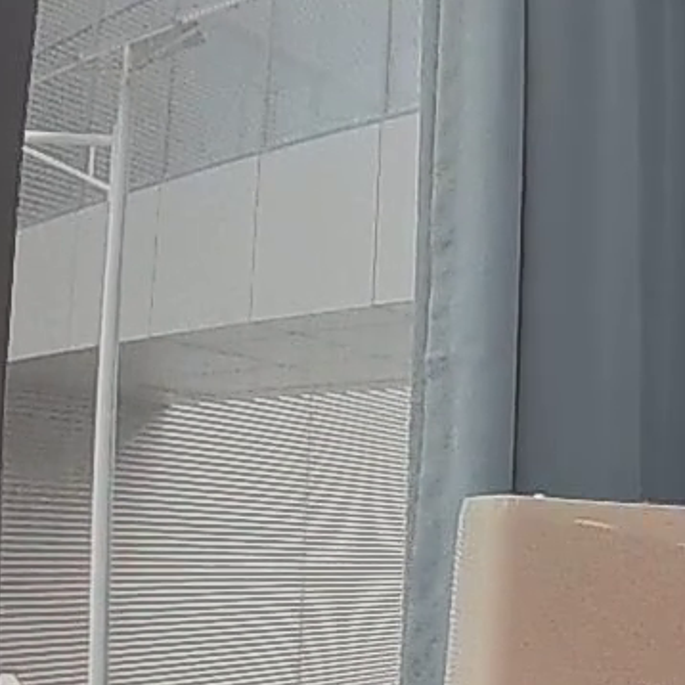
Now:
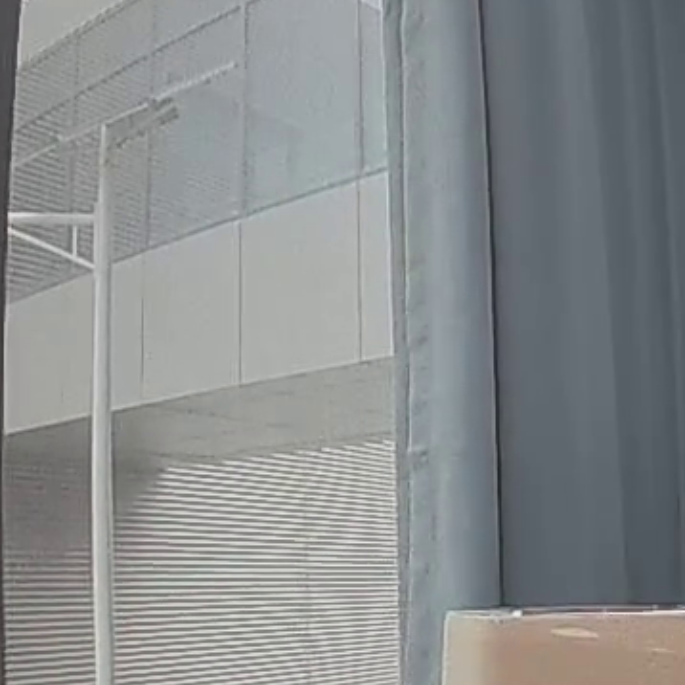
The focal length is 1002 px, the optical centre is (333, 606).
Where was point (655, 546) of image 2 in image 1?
[670, 486]
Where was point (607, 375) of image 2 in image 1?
[633, 294]
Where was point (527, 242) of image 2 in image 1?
[559, 153]
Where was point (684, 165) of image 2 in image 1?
out of view
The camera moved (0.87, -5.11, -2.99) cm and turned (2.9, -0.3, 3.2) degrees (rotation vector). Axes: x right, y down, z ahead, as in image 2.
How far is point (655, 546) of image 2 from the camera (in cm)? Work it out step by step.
Same point in image 1: (670, 486)
Lens distortion: too large to triangulate
Depth by eye: about 159.7 cm
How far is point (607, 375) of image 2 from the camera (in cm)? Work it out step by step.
Same point in image 1: (633, 294)
Lens distortion: too large to triangulate
Depth by eye: about 117.6 cm
